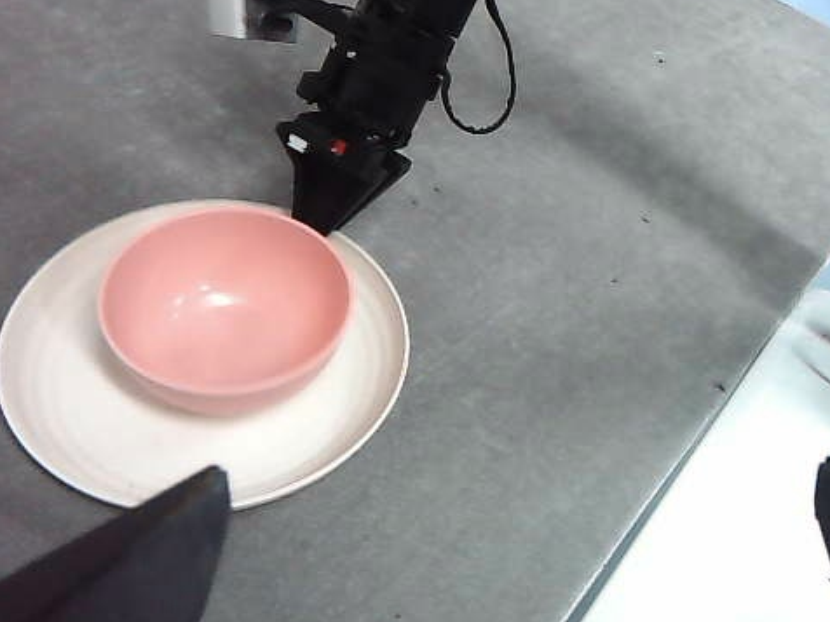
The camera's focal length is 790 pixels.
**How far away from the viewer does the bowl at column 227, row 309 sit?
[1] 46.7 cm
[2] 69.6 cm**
[1] 46.7 cm

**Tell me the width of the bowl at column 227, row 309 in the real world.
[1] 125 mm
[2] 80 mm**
[1] 125 mm

